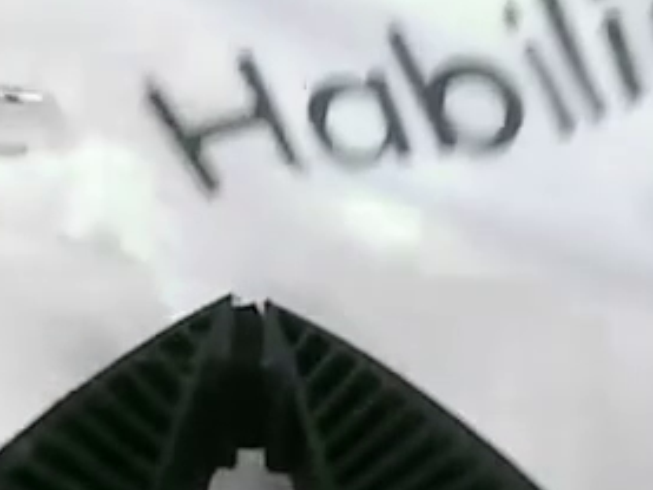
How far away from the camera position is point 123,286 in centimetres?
15.8

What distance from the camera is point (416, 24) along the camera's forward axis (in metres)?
0.151

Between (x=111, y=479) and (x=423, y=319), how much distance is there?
66 millimetres

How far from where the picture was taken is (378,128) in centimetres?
15.3

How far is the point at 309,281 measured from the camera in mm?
157

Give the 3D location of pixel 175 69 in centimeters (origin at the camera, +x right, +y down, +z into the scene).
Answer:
(-2.1, -2.4, 14.8)

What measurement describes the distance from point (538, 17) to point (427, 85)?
18 mm

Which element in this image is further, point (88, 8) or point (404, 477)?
point (88, 8)

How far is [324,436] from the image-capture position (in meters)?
0.111

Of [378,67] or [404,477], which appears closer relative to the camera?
[404,477]

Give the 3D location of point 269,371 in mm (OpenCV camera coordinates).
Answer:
(-7, 14, 124)

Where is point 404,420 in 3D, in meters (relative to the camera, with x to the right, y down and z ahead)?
(0.008, 0.018, 0.111)

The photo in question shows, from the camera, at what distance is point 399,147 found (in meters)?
0.155

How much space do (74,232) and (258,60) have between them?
0.037 meters

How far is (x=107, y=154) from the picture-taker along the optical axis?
0.153 meters

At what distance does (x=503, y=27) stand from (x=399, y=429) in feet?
0.221

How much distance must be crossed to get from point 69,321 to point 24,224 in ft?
0.051

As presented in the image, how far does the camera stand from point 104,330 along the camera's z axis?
15.9 cm

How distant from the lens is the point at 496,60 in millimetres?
154
